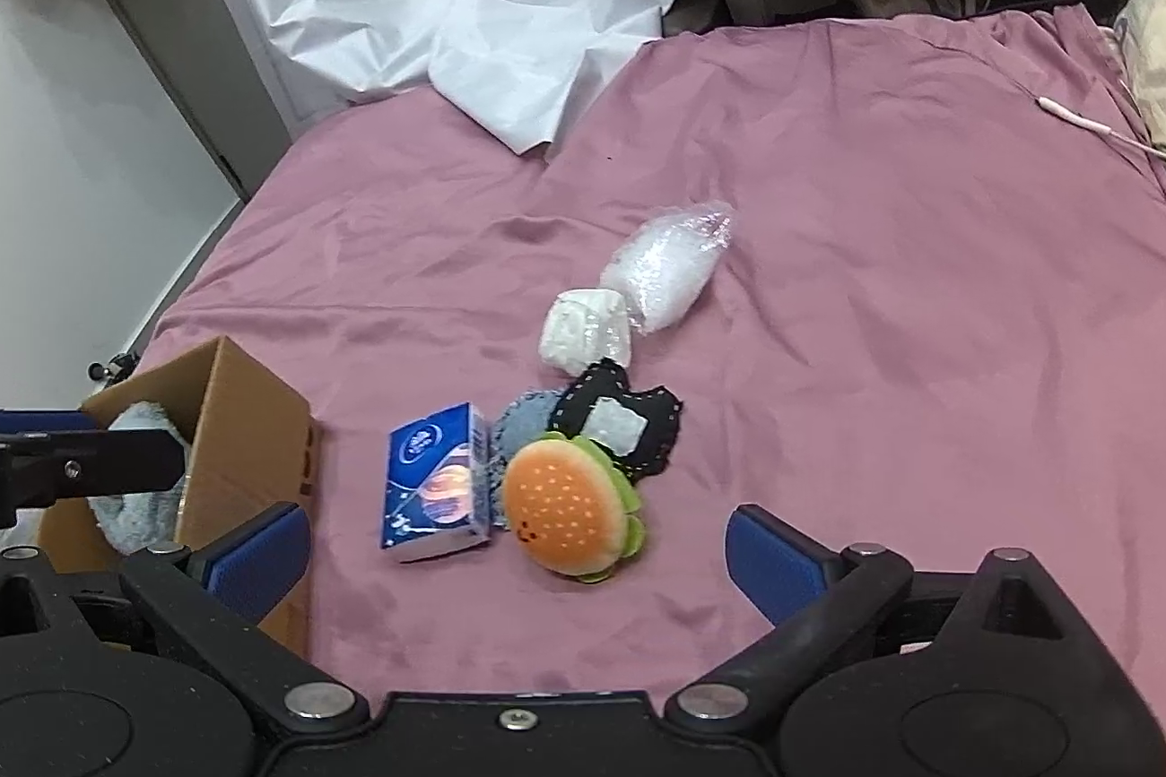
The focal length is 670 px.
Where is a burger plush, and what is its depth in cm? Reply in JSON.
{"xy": [571, 506], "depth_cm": 26.5}
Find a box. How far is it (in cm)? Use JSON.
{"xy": [437, 490], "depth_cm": 31.7}
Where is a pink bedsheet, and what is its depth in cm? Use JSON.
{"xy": [945, 344], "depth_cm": 28.3}
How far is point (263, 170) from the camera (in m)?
1.687
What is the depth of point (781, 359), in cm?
30.6
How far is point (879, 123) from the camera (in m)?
0.405
